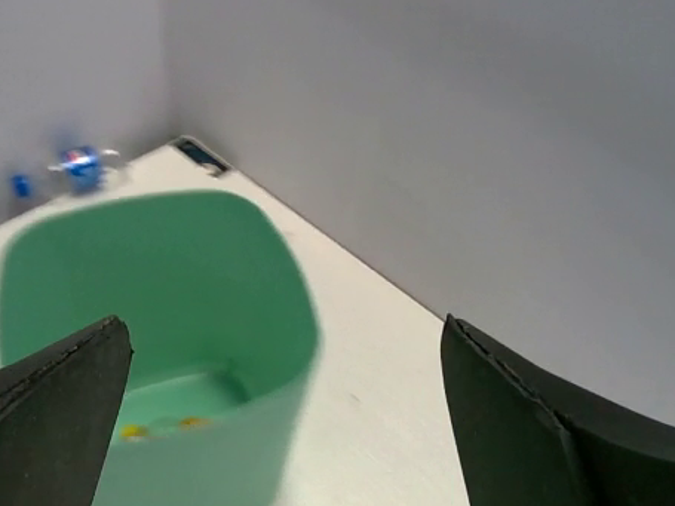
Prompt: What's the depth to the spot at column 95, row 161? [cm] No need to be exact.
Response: About 80 centimetres.

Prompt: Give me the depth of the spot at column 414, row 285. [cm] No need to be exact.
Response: About 76 centimetres.

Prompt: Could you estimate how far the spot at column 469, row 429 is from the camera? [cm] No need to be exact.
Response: About 13 centimetres.

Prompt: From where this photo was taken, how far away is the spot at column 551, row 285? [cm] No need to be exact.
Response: About 62 centimetres.

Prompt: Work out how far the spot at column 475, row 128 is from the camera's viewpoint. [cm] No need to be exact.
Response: About 59 centimetres.

